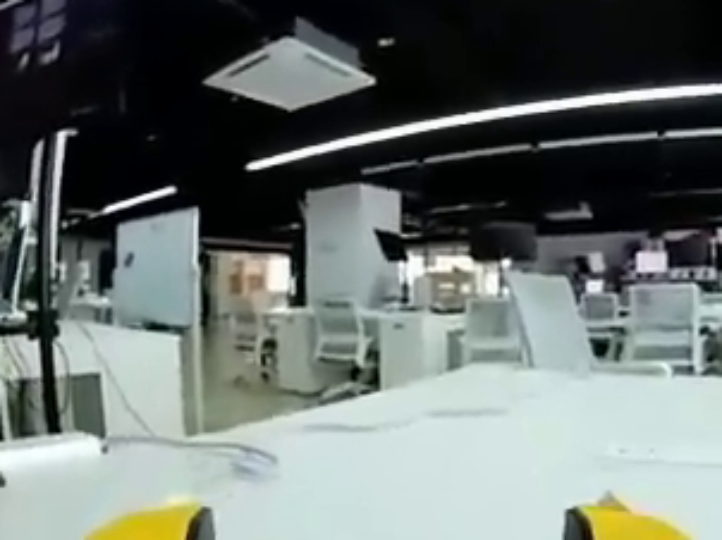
[request] Which is farther away in this picture, the spot at pixel (531, 225) or the spot at pixel (665, 383)?
[reply] Out of the spot at pixel (531, 225) and the spot at pixel (665, 383), the one further from the camera is the spot at pixel (531, 225).
[request] Which is farther away in this picture, the spot at pixel (467, 323) or the spot at pixel (158, 388)?
[reply] Out of the spot at pixel (467, 323) and the spot at pixel (158, 388), the one further from the camera is the spot at pixel (467, 323).
[request] Which is farther away in this picture, the spot at pixel (400, 44) or the spot at pixel (457, 495)?
[reply] Out of the spot at pixel (400, 44) and the spot at pixel (457, 495), the one further from the camera is the spot at pixel (400, 44).
[request] Camera-to-spot at pixel (555, 464) range (m)?
[reply] Along the camera's viewing axis, the spot at pixel (555, 464) is 0.48 metres out.
[request] distance the spot at pixel (665, 383) and the spot at pixel (531, 225)
Use m.
[reply] From the spot at pixel (665, 383) to the spot at pixel (531, 225) it is 4.14 metres.
